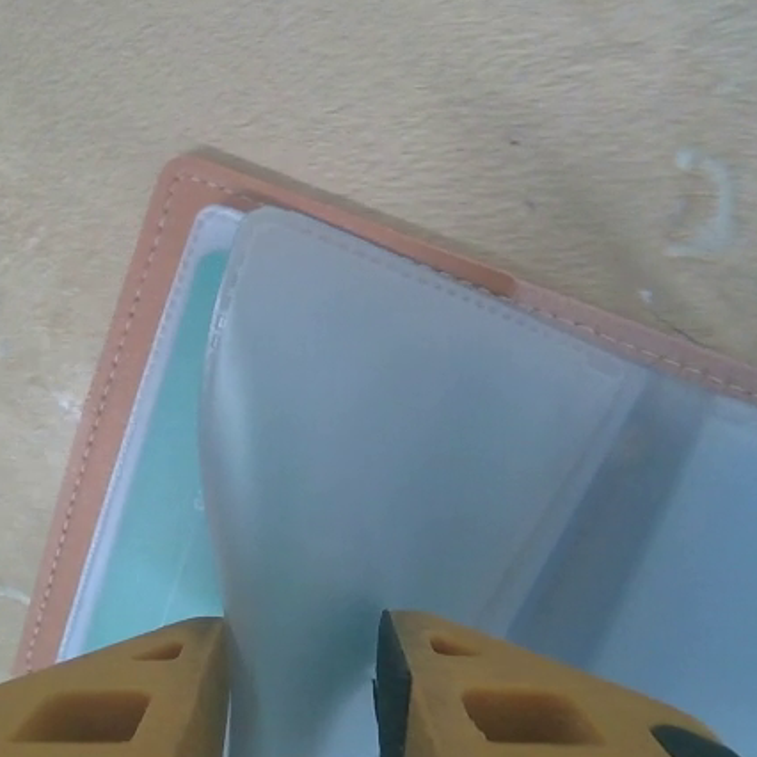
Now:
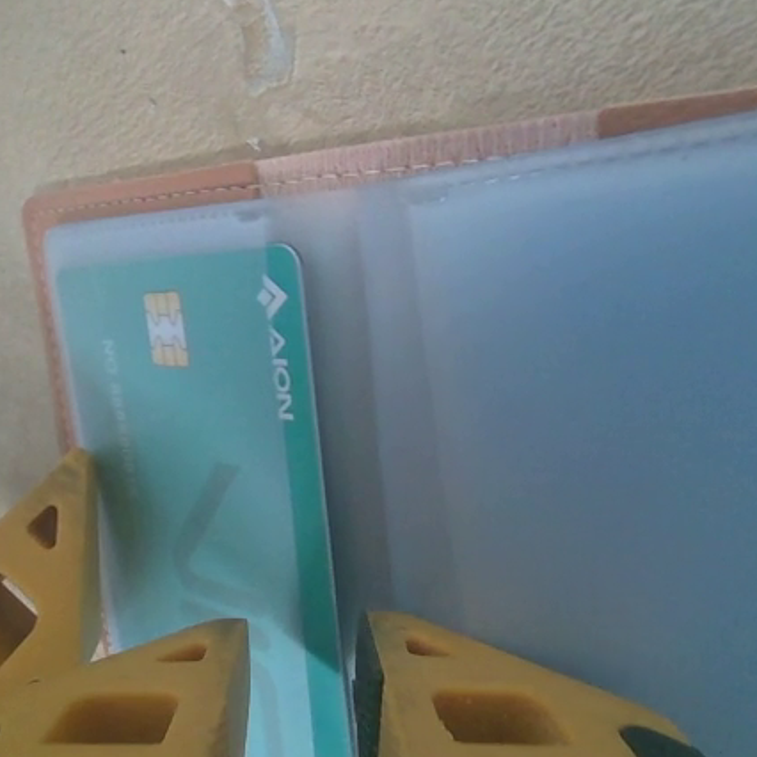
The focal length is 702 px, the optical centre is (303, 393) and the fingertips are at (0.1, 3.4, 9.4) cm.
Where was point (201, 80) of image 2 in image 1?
[607, 215]
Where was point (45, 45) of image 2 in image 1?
[398, 82]
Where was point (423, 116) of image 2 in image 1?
out of view
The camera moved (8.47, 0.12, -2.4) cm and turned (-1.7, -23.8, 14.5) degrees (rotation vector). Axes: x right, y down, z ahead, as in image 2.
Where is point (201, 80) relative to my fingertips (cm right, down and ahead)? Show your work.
Same point in image 1: (607, 215)
Lens distortion: small
Without the rotation = (607, 215) rotated by (1.7, 23.8, -14.5) degrees = (976, -10)
Parallax in x = 976 - 201 = 775 px
Pixels from centre = 976 - 303 = 673 px
Depth = (focal length * move right - pixels from centre * move ahead) / parallax = (702 * 8.47 - 673 * (-2.4)) / 775 = (5945.94 - (-1615.2)) / 775 = 7561.14 / 775 = 9.8 cm
Right of the camera = (x - centre x) * depth / focal length = (201 - 303) * 9.8 / 702 = -1.4 cm
Down from the camera = (y - centre y) * depth / focal length = (80 - 393) * 9.8 / 702 = -4.4 cm
Offset = (right, down, depth) - fingertips = (-1.4, -4.4, 9.8) - (0.1, 3.4, 9.4) = (-1.5, -7.8, 0.4) cm
Is that point where the fingertips would close? no
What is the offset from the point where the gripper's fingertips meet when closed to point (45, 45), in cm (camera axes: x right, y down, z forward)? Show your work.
Same point in image 1: (398, 82)
Lens distortion: small
Without the rotation = (398, 82) rotated by (1.7, 23.8, -14.5) degrees = (629, -43)
Parallax in x = 629 - 45 = 584 px
Pixels from centre = 629 - 303 = 326 px
Depth = (focal length * move right - pixels from centre * move ahead) / parallax = (702 * 8.47 - 326 * (-2.4)) / 584 = (5945.94 - (-782.4)) / 584 = 6728.34 / 584 = 11.5 cm
Right of the camera = (x - centre x) * depth / focal length = (45 - 303) * 11.5 / 702 = -4.2 cm
Down from the camera = (y - centre y) * depth / focal length = (45 - 393) * 11.5 / 702 = -5.7 cm
Offset = (right, down, depth) - fingertips = (-4.2, -5.7, 11.5) - (0.1, 3.4, 9.4) = (-4.3, -9.1, 2.1) cm
Is that point where the fingertips would close? no
